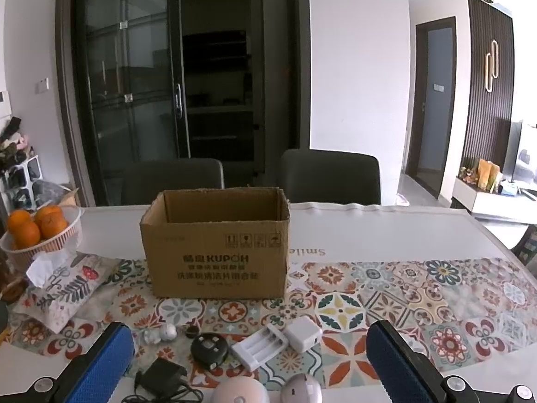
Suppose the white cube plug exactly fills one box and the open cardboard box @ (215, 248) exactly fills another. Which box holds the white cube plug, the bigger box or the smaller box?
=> the smaller box
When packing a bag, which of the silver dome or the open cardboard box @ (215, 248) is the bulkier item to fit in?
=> the open cardboard box
